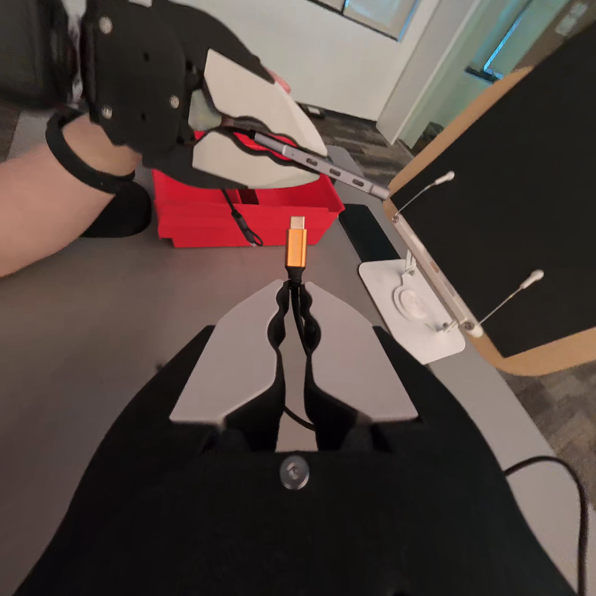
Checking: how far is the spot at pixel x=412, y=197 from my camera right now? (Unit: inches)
15.6 inches
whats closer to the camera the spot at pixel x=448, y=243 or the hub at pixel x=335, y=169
the hub at pixel x=335, y=169
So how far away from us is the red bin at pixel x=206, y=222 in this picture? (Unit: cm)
37.2 centimeters
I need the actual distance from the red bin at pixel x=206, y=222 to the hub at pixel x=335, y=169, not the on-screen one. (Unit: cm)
25.5 centimeters
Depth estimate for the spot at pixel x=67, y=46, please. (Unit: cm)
10.7 centimeters
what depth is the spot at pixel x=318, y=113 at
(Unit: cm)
268.9 centimeters
